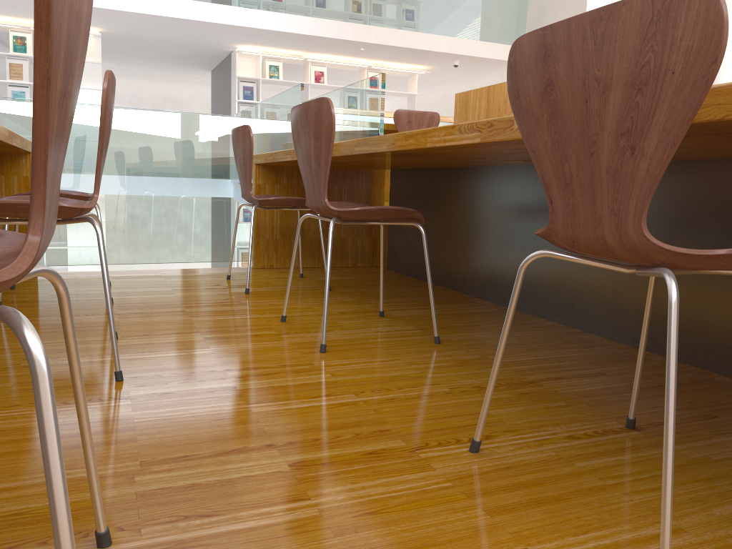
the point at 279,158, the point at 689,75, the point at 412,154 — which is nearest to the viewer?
the point at 689,75

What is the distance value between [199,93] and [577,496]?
1289 centimetres

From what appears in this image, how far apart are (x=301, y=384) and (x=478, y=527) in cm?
67

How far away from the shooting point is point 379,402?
1357 mm

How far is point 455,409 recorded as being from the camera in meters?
1.32

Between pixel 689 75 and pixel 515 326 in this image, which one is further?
pixel 515 326

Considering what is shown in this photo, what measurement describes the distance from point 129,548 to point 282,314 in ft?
4.41

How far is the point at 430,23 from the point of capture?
8.73 metres

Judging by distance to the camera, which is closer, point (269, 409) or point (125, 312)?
point (269, 409)

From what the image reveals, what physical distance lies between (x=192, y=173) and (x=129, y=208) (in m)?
0.36

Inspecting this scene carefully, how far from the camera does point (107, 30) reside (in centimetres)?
812

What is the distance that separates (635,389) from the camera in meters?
1.22

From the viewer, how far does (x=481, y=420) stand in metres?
1.10

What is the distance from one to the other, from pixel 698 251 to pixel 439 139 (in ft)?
2.81

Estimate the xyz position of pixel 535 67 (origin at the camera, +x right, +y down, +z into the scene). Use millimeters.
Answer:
(251, -306, 937)

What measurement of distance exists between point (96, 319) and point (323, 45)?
729cm

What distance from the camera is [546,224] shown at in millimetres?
2289

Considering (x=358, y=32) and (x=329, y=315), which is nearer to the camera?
(x=329, y=315)

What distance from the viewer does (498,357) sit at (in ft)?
3.50

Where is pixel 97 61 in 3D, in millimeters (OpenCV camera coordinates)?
(-3452, -2735, 8152)

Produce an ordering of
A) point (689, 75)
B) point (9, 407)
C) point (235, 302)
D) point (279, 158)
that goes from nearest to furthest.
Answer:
1. point (689, 75)
2. point (9, 407)
3. point (235, 302)
4. point (279, 158)

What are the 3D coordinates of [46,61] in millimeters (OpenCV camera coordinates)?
(-199, -133, 394)

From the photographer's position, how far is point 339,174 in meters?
3.53
